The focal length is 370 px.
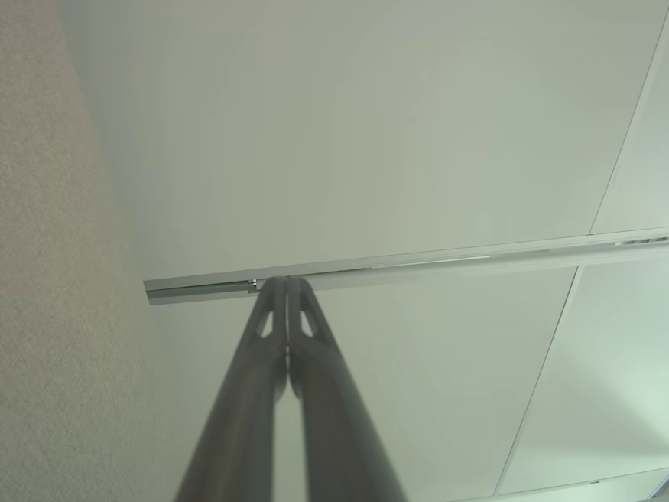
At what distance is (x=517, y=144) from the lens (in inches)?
30.09

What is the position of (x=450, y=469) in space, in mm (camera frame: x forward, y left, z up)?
(1238, -377, -711)

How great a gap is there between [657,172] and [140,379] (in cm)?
102.9

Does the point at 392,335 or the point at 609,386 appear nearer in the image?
the point at 392,335

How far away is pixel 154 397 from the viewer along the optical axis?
16.20 inches

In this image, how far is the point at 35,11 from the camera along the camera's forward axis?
0.268m

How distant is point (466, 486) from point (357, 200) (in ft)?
3.696

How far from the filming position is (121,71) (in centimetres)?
56.4

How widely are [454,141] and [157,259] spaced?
62.5cm

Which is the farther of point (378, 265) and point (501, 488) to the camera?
point (501, 488)

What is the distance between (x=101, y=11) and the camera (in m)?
0.520

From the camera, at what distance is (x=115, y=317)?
33.0 cm

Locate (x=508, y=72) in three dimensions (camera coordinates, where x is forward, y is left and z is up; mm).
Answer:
(693, -303, 313)

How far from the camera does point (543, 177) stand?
2.648ft

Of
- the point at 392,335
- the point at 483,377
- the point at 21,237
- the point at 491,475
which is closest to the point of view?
the point at 21,237

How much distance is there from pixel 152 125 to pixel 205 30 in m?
0.176

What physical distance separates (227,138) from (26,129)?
435mm

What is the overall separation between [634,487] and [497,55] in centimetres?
162.2

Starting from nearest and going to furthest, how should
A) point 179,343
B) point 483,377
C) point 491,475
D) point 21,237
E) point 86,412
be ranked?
point 21,237, point 86,412, point 179,343, point 483,377, point 491,475

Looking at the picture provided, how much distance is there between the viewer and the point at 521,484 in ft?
4.268

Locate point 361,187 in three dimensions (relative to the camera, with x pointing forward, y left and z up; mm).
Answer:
(751, -51, 124)

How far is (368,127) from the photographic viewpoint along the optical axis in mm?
696

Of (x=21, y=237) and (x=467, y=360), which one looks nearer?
(x=21, y=237)
